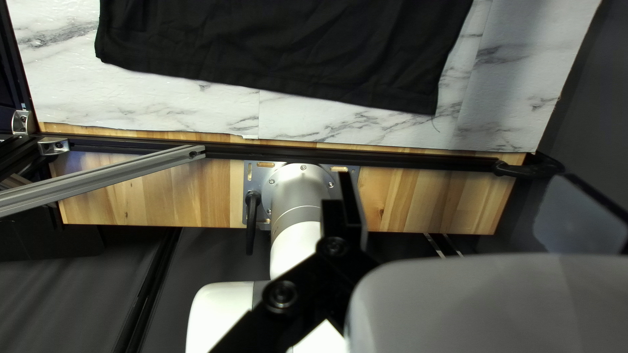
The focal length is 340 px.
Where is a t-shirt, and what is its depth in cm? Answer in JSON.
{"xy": [354, 52], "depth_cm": 47.4}
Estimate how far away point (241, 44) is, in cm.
45.9
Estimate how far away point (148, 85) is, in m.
0.474
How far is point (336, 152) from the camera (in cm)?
54.5
